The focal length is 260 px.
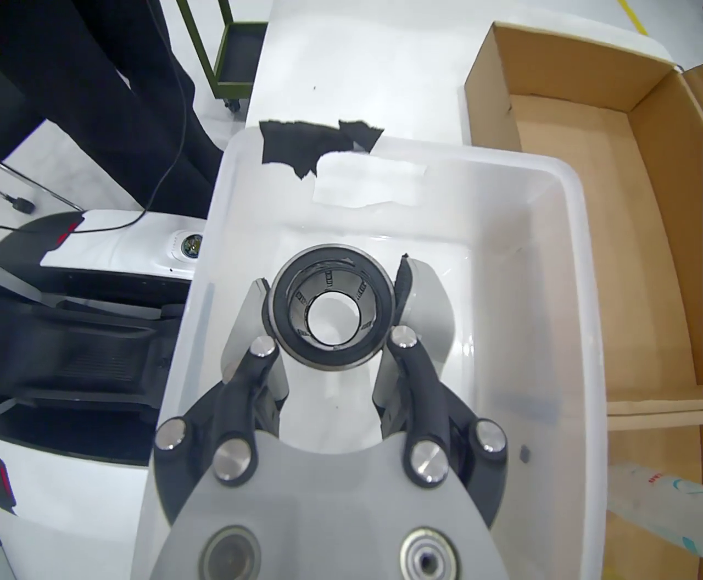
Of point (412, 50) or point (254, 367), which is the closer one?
point (254, 367)

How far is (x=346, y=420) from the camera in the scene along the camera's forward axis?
0.196 m

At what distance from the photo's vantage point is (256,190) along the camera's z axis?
0.175 m

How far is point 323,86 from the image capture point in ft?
0.917

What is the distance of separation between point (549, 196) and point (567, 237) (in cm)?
2.8

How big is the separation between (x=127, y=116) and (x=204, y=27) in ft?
3.393

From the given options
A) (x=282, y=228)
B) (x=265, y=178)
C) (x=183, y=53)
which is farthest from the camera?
(x=183, y=53)

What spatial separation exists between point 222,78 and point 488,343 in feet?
3.724

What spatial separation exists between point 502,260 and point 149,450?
1.952ft

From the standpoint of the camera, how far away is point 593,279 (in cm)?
12.1

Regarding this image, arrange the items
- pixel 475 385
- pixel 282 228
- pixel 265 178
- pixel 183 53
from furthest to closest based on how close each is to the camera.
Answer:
pixel 183 53 > pixel 282 228 > pixel 475 385 > pixel 265 178

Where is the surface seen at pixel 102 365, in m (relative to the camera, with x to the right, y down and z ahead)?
(-0.458, 0.161, 0.490)

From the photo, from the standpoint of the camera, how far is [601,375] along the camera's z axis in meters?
0.110

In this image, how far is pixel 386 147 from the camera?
14.0 centimetres

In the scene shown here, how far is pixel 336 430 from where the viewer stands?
0.195 metres

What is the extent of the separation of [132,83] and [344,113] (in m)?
0.550

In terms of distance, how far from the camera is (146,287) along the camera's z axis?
499mm

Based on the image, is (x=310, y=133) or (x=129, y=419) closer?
(x=310, y=133)

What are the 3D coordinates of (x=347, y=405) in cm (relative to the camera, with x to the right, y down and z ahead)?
(0.6, 9.4, 19.9)

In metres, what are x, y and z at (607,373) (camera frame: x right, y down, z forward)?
(0.220, 0.074, 0.195)

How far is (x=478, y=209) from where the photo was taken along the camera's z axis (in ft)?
0.593

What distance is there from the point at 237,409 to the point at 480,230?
0.679 ft
